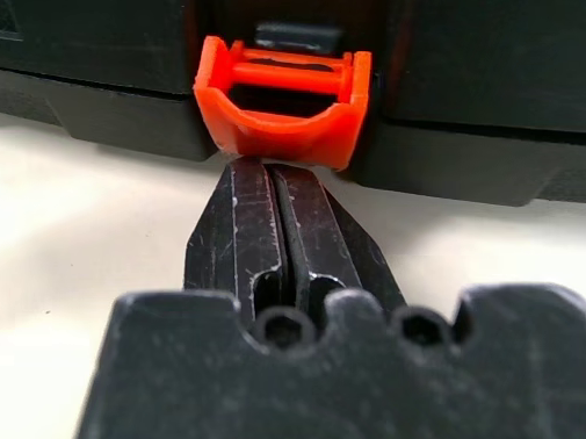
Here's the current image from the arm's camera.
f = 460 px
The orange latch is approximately 1.9 cm in width.
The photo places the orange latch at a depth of 7.8 cm.
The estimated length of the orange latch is 2.8 cm.
